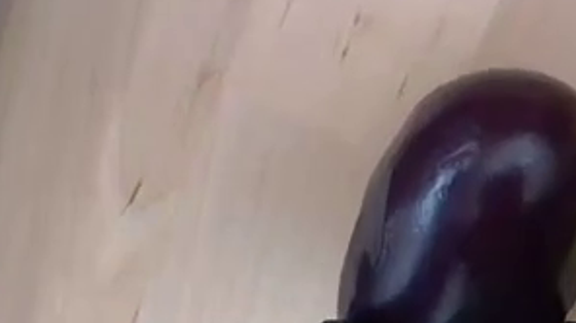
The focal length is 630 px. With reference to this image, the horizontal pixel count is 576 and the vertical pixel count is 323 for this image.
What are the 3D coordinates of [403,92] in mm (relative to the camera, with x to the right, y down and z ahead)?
(25, -15, 133)

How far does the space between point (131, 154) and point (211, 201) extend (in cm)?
2.0

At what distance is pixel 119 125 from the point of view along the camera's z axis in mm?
149

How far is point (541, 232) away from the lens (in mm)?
88

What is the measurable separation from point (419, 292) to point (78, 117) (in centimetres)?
9.1

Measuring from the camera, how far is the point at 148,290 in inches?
6.12

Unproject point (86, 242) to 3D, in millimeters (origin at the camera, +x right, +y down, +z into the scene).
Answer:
(-46, 19, 157)

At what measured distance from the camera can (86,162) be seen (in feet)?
0.500

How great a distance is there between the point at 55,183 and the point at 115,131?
0.066 ft

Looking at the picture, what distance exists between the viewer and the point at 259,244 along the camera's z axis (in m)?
0.147

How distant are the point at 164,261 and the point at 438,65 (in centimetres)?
7.7

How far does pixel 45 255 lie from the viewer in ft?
0.524

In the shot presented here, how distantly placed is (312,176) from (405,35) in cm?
3.6

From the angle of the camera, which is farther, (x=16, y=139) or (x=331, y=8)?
(x=16, y=139)

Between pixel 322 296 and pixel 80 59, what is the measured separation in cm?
7.4

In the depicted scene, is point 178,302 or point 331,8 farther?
point 178,302

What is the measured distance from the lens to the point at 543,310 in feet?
0.304

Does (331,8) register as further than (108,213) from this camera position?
No

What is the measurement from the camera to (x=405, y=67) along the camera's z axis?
0.132m

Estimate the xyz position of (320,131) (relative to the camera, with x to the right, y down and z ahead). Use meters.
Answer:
(0.007, -0.006, 0.139)

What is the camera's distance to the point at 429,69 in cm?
13.1
